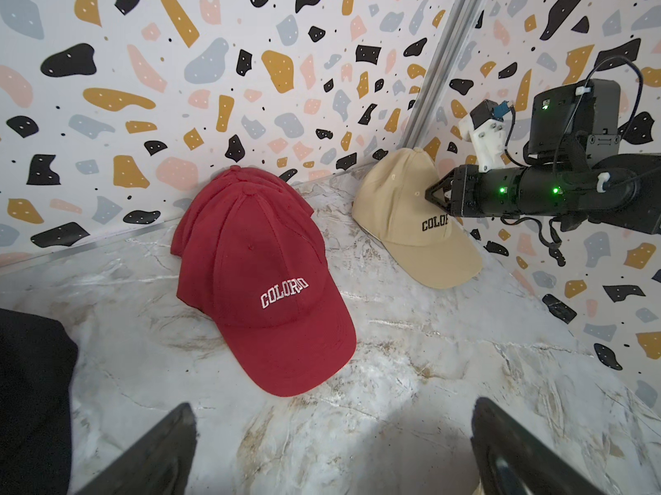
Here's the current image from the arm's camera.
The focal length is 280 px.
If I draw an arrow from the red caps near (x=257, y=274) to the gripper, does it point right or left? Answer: right
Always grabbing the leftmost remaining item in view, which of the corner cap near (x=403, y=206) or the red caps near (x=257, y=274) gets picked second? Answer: the corner cap
